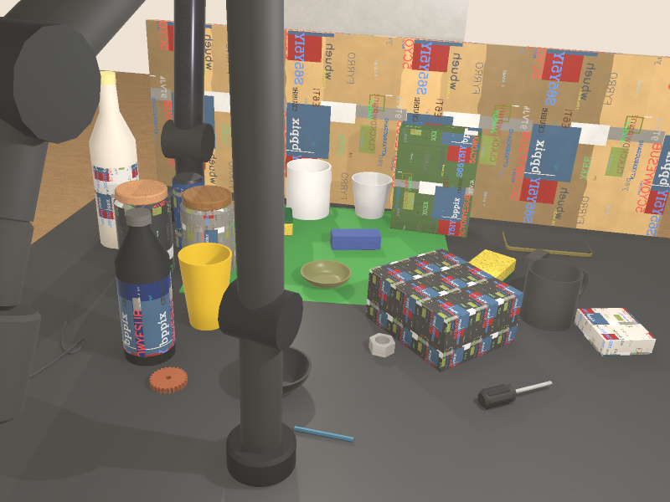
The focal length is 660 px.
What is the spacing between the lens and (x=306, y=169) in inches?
54.06

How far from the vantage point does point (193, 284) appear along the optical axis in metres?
0.91

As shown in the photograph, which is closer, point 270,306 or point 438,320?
point 270,306

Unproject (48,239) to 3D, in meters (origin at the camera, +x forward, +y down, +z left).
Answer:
(1.193, -0.020, 0.517)

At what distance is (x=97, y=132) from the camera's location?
1.09 m

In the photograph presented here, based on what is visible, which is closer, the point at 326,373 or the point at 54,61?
the point at 54,61

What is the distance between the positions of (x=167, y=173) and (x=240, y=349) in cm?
116.1

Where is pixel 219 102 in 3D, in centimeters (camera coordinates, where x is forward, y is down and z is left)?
(160.7, -36.2, 28.1)

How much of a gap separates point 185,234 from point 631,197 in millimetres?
1060

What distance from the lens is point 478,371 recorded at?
89.3cm

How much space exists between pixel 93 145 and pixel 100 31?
801 mm

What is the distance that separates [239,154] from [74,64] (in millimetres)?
222

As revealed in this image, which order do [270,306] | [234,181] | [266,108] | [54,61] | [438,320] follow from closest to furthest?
[54,61] < [266,108] < [234,181] < [270,306] < [438,320]

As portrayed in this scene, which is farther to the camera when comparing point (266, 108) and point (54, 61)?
point (266, 108)

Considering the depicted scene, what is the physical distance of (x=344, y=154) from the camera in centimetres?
161.3

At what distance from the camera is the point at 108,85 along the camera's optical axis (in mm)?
1073

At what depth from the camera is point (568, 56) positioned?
143.8cm

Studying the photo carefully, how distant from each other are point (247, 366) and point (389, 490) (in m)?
0.21

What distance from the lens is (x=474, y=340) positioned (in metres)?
0.90

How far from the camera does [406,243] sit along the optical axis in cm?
125.0

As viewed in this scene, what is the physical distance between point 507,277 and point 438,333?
317 mm

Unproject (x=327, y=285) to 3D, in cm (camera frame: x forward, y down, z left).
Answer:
(105.3, 5.6, 1.1)

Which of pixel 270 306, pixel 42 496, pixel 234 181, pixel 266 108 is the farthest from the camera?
pixel 42 496
